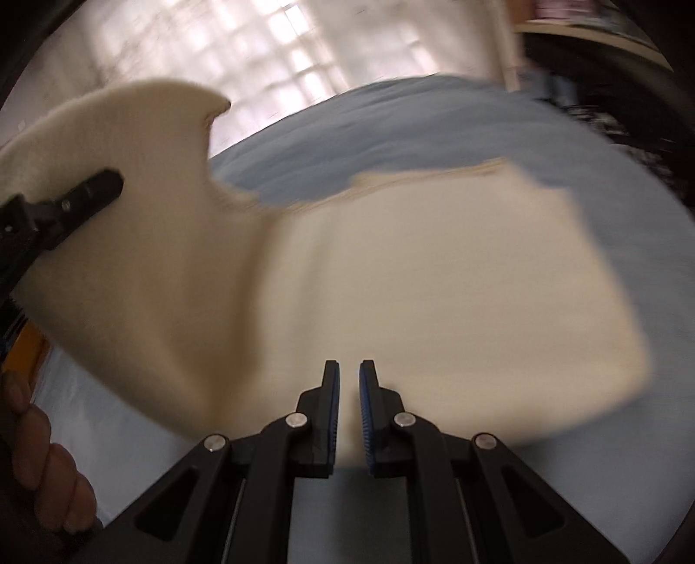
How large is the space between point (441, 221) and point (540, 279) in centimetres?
10.8

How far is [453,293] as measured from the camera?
18.1cm

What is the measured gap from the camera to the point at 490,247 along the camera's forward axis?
199 mm

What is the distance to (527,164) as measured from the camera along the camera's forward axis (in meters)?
0.27

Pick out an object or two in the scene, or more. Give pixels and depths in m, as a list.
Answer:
- fluffy cream garment [435,282]: 0.191 m
- blue bed [391,130]: 0.460 m

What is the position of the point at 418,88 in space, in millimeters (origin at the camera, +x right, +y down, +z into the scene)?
(226, -684, 642)

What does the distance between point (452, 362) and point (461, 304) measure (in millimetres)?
46

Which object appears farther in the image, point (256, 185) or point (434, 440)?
point (256, 185)

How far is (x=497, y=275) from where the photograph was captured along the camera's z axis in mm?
181

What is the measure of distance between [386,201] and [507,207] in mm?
131

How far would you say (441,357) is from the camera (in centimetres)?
15.1

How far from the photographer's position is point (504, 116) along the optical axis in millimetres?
382

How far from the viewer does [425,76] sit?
81.8cm

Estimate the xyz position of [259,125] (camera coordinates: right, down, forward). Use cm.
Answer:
(-43.7, -85.7, 105.7)

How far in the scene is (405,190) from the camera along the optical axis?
281 millimetres

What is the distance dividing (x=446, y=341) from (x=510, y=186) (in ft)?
0.71

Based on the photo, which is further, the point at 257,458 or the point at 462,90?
the point at 462,90

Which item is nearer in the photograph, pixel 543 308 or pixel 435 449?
pixel 435 449
